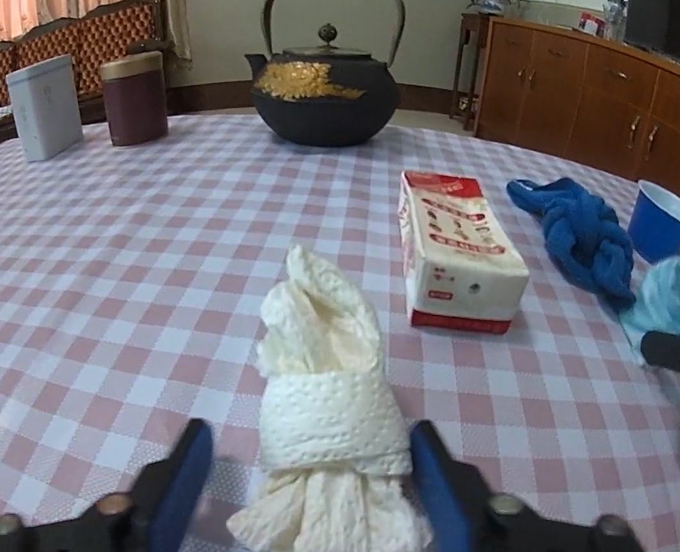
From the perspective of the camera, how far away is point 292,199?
0.272 meters

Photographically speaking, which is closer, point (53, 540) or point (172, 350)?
point (53, 540)

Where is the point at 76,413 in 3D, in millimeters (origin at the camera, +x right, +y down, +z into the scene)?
(-103, 51, 121)

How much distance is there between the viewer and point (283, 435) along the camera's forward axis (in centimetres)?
9.8

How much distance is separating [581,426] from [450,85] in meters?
2.756

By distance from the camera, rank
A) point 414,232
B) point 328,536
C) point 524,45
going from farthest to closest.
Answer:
point 524,45 > point 414,232 > point 328,536

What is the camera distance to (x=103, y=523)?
5.7 centimetres

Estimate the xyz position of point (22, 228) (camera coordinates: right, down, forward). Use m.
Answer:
(-0.250, -0.048, 0.237)

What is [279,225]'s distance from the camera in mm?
241

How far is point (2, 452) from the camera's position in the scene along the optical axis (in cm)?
9.9

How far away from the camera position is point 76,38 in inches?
64.73

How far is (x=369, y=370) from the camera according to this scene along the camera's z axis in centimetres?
10.6

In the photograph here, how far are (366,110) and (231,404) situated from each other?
0.951ft

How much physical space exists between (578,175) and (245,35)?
2.296 meters

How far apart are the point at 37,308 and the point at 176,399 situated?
0.367 feet

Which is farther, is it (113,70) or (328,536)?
(113,70)

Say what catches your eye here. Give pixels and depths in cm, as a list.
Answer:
- crumpled white paper towel [331, 378]: 10.2 cm
- pink-and-white checked tablecloth [62, 301]: 17.2 cm
- black teapot [325, 96]: 31.5 cm

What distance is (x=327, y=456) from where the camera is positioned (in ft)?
0.305
